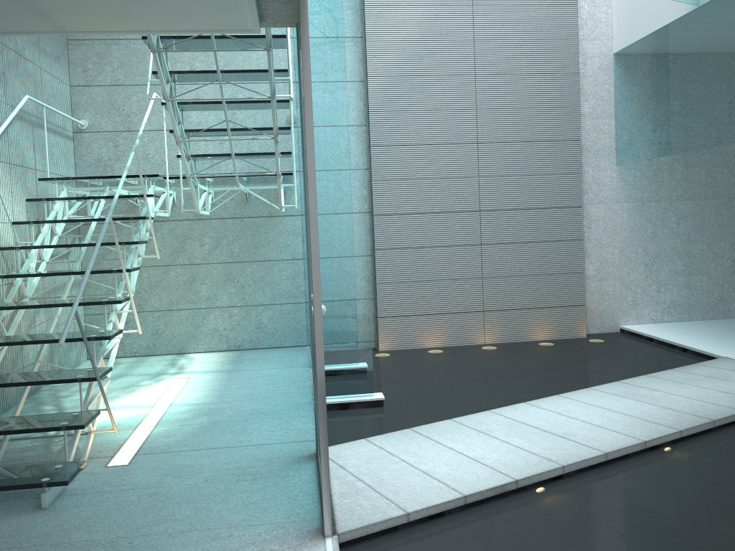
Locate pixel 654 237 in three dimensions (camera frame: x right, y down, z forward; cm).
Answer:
(282, -16, 627)

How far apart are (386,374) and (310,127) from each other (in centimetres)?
305

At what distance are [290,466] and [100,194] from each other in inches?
113

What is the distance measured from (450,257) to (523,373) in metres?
1.46

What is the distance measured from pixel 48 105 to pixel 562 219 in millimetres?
4451

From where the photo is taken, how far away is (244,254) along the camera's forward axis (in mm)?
5802

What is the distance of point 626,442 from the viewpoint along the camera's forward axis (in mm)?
3047

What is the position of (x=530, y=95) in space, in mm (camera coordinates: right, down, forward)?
(1503, -1458, 5880)

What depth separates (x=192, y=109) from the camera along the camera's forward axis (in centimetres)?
434

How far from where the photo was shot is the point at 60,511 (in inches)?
100

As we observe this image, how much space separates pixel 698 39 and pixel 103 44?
4.92 metres

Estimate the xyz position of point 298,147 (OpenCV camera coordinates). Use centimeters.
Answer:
(-54, -83, 497)

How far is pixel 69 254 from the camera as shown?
17.7 feet

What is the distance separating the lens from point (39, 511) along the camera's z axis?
2.55 meters

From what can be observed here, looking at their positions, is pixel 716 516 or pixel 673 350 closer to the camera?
pixel 716 516

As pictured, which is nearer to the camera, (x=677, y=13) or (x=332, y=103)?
(x=332, y=103)

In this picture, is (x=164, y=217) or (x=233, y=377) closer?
(x=233, y=377)

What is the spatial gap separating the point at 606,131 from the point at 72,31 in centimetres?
494

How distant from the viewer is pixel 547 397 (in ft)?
13.4

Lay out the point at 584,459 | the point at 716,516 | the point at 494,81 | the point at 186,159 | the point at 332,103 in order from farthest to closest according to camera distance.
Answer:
the point at 494,81
the point at 186,159
the point at 332,103
the point at 584,459
the point at 716,516

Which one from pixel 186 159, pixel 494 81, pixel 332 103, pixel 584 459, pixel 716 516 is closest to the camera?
pixel 716 516

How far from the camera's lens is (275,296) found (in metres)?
5.85

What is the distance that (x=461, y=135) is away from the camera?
229 inches
